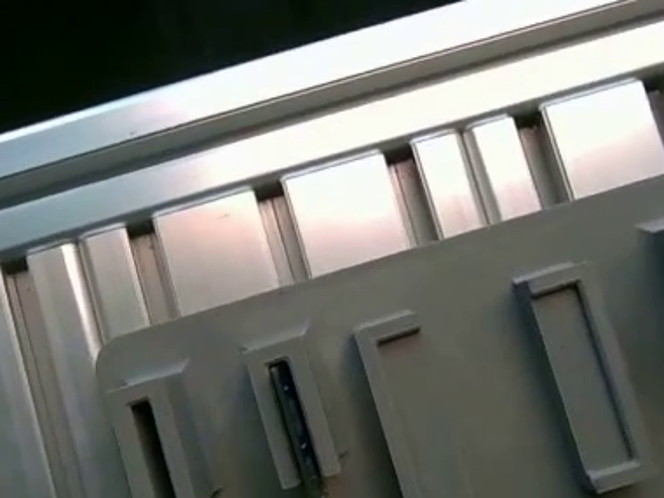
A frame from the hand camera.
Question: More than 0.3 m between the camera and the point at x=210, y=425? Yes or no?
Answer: No.

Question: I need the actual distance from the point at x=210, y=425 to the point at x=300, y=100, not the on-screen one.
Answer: 0.098 m.

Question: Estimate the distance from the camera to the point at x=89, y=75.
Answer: 0.980 m.

